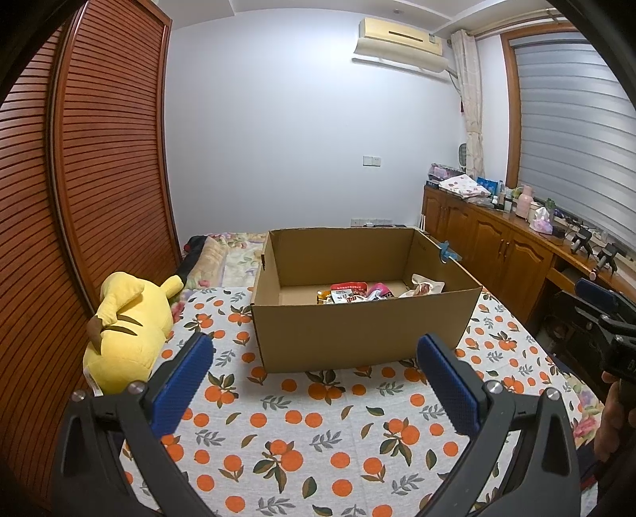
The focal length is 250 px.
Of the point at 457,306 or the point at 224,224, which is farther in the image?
the point at 224,224

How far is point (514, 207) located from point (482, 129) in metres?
0.844

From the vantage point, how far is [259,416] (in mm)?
251

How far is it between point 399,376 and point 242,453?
0.231 meters

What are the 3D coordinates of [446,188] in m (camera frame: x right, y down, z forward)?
(1.091, -0.638, 1.774)

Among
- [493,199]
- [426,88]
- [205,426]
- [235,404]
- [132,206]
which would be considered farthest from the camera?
[426,88]

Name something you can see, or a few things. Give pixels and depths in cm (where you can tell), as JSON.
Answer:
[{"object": "open cardboard box", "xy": [358, 334], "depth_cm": 28.9}, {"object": "slatted wooden wardrobe", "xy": [80, 179]}, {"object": "yellow plush toy", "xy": [127, 334], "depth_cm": 41.3}]

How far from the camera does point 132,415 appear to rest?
0.046 metres

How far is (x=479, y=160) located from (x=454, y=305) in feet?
7.059

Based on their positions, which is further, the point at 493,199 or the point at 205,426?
the point at 493,199

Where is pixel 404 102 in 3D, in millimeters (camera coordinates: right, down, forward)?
(827, -1516, 1815)

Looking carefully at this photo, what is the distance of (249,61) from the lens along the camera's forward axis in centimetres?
150.2

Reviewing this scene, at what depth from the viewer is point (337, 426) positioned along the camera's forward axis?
243 millimetres

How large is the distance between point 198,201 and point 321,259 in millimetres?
1979

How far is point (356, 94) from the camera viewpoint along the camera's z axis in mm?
1758

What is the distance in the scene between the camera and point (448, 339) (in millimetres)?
326

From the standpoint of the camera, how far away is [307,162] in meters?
2.020

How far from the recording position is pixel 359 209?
228.5 centimetres
